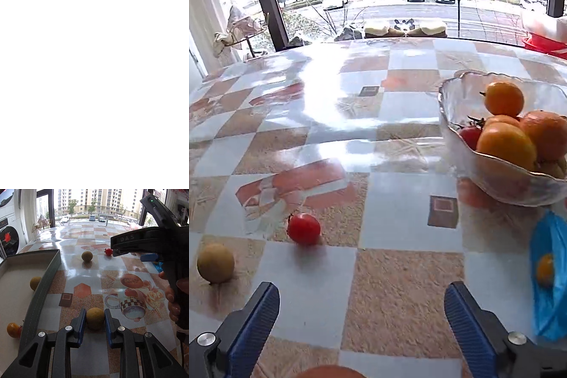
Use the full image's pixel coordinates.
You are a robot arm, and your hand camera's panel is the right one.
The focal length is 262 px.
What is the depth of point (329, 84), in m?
0.296
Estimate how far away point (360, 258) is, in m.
0.160
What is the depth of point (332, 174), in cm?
20.4
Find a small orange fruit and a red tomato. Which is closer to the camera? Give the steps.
Small orange fruit: pixel (545, 270), depth ≈ 12.1 cm
Red tomato: pixel (304, 228), depth ≈ 16.1 cm
Comparison: 12.1 < 16.1
Closer to the camera: small orange fruit
